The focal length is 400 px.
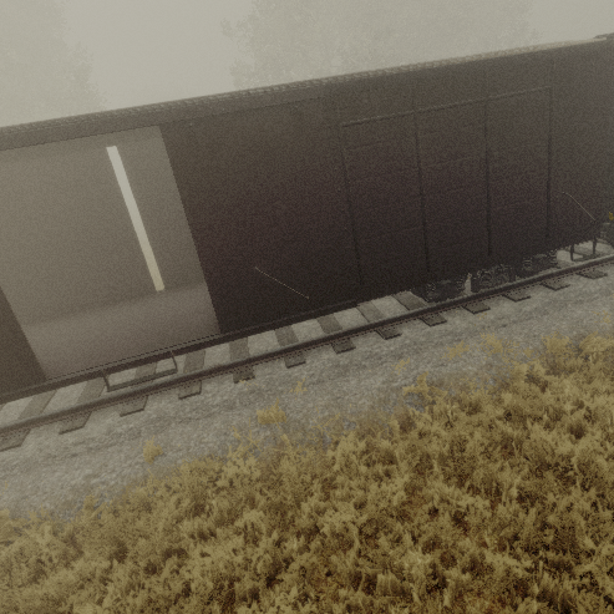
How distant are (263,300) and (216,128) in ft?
9.16

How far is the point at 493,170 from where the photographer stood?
274 inches

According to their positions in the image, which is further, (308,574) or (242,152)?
(242,152)

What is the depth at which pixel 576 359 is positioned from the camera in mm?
7027

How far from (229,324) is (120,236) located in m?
4.19

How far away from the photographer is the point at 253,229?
6.43 metres

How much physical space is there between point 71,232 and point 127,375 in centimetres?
338

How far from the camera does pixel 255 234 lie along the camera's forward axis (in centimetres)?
647

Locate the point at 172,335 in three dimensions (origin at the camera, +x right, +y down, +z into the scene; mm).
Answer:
(-2383, 491, 7313)

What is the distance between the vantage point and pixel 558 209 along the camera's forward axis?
24.7ft

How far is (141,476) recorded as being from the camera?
21.0 feet

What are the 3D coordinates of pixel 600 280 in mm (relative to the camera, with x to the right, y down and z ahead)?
(6696, -605, 8666)

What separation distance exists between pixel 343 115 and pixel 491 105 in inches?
105

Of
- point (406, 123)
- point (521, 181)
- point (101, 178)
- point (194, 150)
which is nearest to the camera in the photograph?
point (194, 150)

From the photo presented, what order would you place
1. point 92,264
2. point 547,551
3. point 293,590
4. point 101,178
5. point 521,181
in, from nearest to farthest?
1. point 293,590
2. point 547,551
3. point 521,181
4. point 101,178
5. point 92,264

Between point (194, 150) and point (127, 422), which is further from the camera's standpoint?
point (127, 422)

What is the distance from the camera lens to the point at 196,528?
18.1 feet

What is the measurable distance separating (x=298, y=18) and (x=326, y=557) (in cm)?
2516

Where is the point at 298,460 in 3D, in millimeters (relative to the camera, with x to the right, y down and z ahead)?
(-110, 2187, 5877)

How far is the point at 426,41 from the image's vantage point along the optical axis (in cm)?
2597

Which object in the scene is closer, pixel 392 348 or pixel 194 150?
pixel 194 150

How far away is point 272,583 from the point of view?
16.3 ft

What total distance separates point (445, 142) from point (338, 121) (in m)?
1.96
